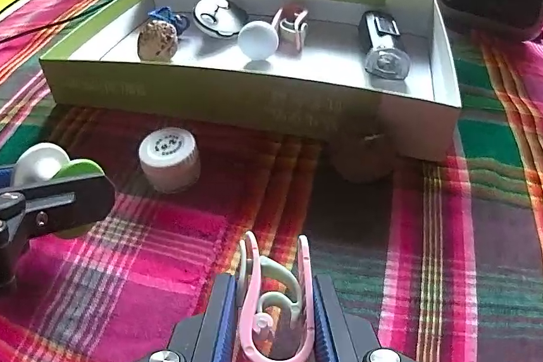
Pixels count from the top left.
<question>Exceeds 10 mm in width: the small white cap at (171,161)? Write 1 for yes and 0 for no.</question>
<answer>1</answer>
